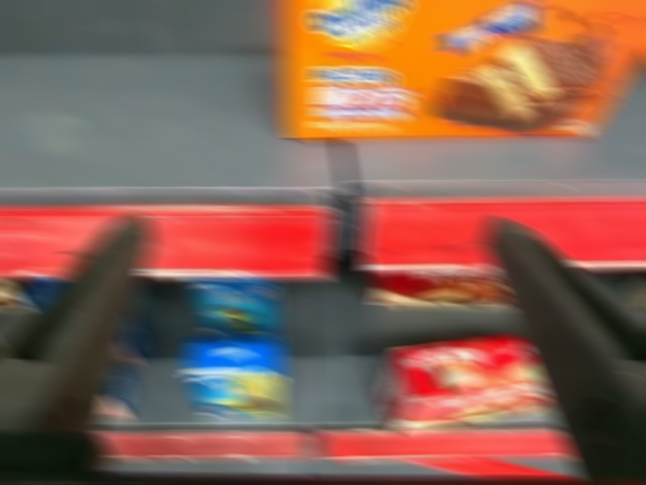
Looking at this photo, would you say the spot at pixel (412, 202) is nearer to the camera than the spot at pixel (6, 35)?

yes

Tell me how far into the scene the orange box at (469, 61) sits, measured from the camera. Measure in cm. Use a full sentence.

The depth of the orange box at (469, 61) is 22.6 cm.

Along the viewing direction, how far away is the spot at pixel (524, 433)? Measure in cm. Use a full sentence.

In this image, the depth of the spot at pixel (524, 433) is roughly 56.7 cm.

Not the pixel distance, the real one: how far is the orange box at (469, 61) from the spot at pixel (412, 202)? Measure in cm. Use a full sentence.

The vector from the orange box at (469, 61) to the spot at pixel (412, 202) has a length of 7.5 cm.

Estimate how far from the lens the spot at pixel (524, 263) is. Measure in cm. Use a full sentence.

Measured from the camera, the spot at pixel (524, 263) is 10.7 cm away.

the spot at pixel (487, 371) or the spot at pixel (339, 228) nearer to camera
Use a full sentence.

The nearer to the camera, of the spot at pixel (487, 371) and the spot at pixel (339, 228), is the spot at pixel (339, 228).

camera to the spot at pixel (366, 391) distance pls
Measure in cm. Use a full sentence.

From the look of it, the spot at pixel (366, 391) is 58.9 cm from the camera.

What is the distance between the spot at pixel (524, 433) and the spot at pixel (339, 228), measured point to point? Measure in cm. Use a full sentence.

The vector from the spot at pixel (524, 433) to the spot at pixel (339, 228) has a length of 46.9 cm.

